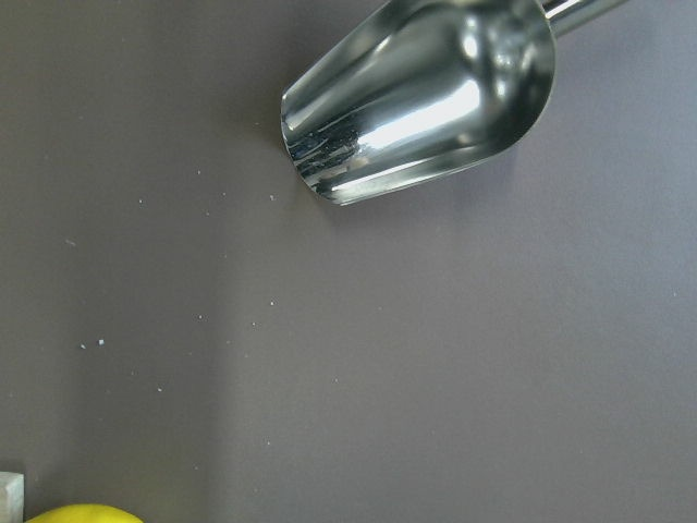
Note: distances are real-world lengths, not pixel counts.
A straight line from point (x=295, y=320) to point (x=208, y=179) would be 99 mm long.
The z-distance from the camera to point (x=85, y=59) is 284 mm.
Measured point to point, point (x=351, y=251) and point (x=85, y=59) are 187 mm apart.
